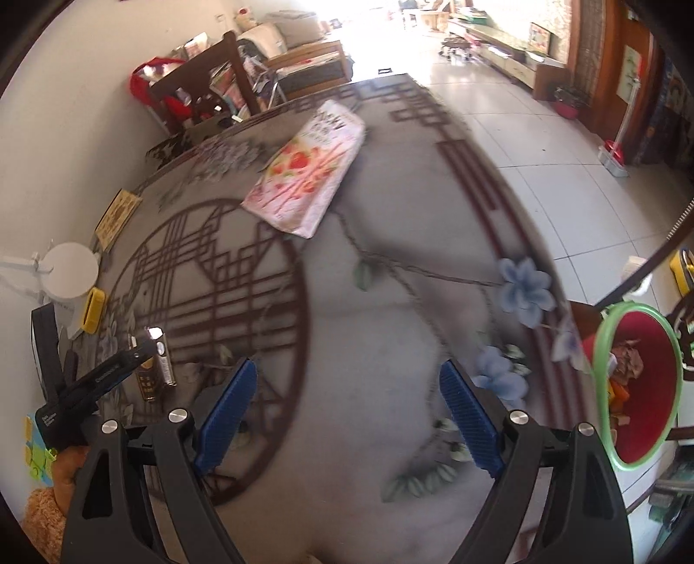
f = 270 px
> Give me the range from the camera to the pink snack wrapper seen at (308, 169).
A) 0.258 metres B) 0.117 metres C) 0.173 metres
A
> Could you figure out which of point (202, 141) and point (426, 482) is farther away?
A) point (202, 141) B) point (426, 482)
A
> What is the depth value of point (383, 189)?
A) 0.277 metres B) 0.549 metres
A
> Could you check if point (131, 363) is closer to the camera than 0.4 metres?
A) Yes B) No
A
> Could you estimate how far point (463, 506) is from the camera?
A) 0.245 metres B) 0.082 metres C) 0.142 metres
C
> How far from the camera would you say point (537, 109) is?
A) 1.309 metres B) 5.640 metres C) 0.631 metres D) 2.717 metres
A
